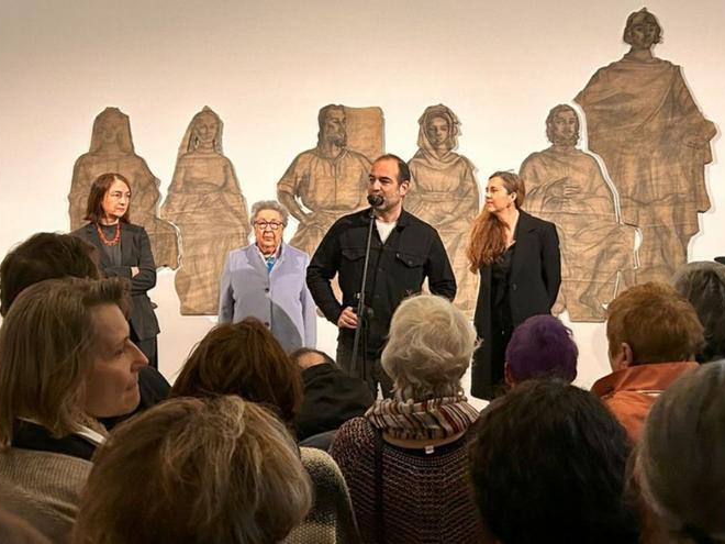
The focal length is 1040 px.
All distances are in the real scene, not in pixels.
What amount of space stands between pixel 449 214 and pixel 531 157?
772 mm

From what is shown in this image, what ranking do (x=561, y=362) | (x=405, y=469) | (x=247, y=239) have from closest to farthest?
1. (x=405, y=469)
2. (x=561, y=362)
3. (x=247, y=239)

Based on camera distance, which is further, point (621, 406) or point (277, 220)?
point (277, 220)

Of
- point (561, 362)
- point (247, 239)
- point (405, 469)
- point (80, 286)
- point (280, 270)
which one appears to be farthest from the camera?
point (247, 239)

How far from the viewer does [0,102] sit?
9.12m

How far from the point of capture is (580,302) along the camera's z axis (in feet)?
26.3

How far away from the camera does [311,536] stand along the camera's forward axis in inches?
100

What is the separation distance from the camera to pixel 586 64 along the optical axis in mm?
7995

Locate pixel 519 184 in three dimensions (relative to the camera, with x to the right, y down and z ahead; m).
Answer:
(0.97, -0.54, 6.41)

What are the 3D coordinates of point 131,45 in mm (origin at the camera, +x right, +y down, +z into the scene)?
(-1951, -1911, 8881)

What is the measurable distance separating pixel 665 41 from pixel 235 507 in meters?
7.24

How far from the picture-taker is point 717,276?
3614 millimetres

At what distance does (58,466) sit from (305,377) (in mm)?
1315

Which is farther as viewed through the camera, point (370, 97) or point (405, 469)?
point (370, 97)

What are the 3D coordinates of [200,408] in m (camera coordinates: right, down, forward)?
(-0.22, 0.19, 1.45)

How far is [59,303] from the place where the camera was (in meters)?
2.28

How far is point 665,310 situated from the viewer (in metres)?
3.02

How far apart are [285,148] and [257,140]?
25 centimetres

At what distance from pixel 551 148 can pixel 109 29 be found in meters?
3.89

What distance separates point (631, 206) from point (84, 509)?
7008 mm

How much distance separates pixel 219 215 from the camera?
28.4 ft

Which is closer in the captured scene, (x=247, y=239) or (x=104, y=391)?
(x=104, y=391)

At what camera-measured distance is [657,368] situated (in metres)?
2.91
